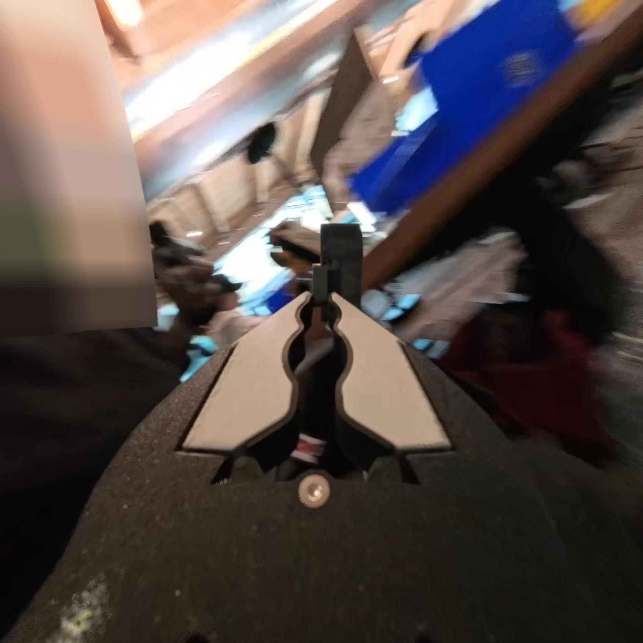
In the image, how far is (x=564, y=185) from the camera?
5.287ft

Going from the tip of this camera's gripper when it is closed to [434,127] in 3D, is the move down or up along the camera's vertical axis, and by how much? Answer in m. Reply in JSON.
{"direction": "up", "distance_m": 0.190}

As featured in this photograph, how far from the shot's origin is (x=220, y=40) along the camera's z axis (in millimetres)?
2196

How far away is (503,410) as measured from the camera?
711mm

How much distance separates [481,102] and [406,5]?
15.748 ft

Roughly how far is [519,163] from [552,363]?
530mm

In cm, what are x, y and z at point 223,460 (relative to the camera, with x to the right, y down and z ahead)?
(-2.2, 3.2, 6.2)

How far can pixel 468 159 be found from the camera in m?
0.270

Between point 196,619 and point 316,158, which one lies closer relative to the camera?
point 196,619

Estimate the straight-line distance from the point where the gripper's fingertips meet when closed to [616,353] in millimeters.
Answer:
646

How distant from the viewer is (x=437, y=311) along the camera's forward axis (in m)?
1.792

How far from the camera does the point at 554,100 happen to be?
28.8cm

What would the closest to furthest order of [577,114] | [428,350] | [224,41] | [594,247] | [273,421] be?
1. [273,421]
2. [577,114]
3. [594,247]
4. [428,350]
5. [224,41]

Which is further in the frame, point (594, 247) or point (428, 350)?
point (428, 350)

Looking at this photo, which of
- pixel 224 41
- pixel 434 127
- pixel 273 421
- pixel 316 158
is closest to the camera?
pixel 273 421

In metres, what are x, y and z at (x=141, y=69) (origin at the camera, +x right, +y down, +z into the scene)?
(-1.492, -2.092, 2.236)

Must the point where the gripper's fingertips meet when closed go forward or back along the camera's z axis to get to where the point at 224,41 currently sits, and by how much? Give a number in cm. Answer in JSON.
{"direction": "forward", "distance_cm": 205.6}

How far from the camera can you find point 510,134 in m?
0.280

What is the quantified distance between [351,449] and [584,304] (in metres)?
0.768

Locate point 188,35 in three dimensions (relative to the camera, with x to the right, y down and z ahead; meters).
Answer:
(-1.195, -2.568, 2.421)

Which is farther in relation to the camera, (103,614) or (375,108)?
(375,108)

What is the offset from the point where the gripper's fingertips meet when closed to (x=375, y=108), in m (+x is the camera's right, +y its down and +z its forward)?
(0.132, -0.507, 0.508)

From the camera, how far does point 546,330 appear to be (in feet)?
2.193

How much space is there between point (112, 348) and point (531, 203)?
2.280 feet

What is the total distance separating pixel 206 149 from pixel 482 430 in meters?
3.667

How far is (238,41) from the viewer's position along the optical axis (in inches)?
88.74

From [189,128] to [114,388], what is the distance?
11.180ft
